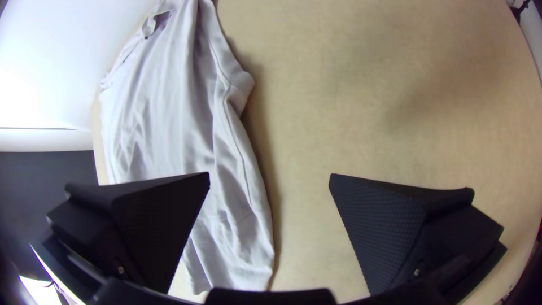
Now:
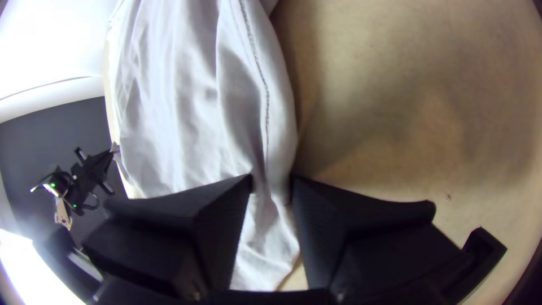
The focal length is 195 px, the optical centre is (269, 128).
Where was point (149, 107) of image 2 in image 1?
[154, 167]
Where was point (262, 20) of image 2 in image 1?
[237, 121]
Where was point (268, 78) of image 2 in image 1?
[242, 152]
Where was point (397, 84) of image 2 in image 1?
[308, 148]
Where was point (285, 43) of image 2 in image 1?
[250, 131]
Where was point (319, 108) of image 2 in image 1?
[270, 165]
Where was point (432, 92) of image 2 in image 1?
[328, 148]
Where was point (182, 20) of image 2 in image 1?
[186, 111]
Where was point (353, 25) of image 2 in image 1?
[284, 120]
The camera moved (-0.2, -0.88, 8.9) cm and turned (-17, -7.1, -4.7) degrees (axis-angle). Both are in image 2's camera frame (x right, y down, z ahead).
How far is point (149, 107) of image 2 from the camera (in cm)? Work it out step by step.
Same point in image 1: (154, 167)
Lens distortion: too large to triangulate
Estimated depth ≈ 21.1 cm
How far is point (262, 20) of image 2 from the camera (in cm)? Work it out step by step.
Same point in image 1: (237, 121)
Lens distortion: too large to triangulate
Estimated depth ≈ 8.3 cm
